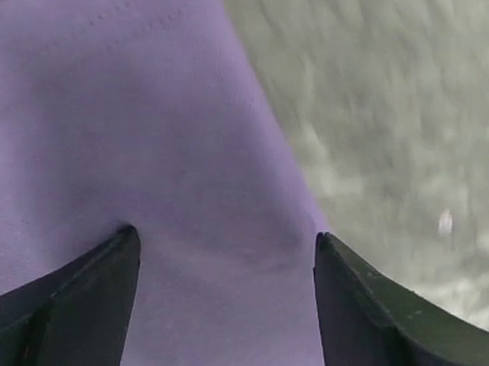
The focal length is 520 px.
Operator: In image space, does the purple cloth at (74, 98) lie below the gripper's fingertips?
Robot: No.
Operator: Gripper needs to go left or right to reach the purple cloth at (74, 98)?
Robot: From the hand's current position, the purple cloth is to the left.
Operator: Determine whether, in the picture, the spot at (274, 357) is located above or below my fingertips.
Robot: The spot at (274, 357) appears below the fingertips in the picture.
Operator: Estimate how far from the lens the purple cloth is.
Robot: The camera's distance to the purple cloth comes out to 0.130 m.
